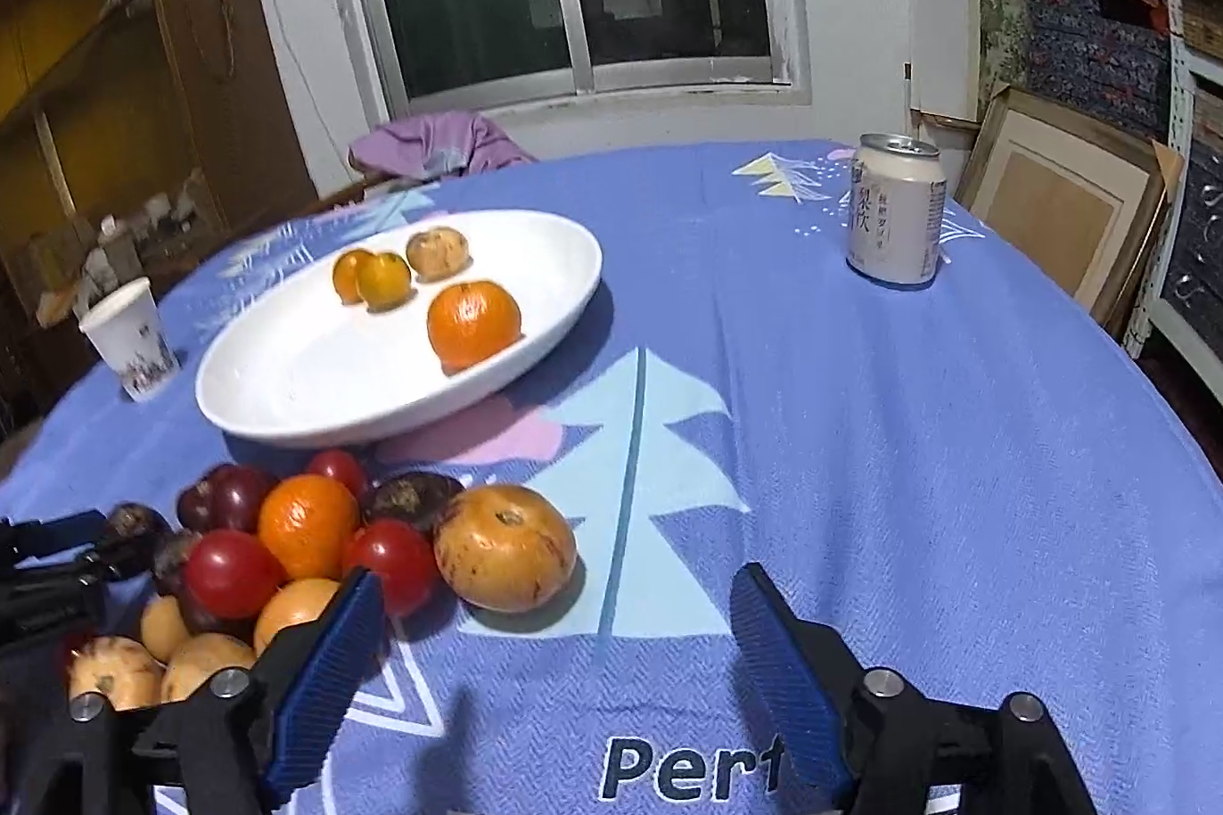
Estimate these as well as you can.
Prompt: Tell me if the tan fruit would slide into a 2.5 inches opening without touching the sides.
Response: Yes.

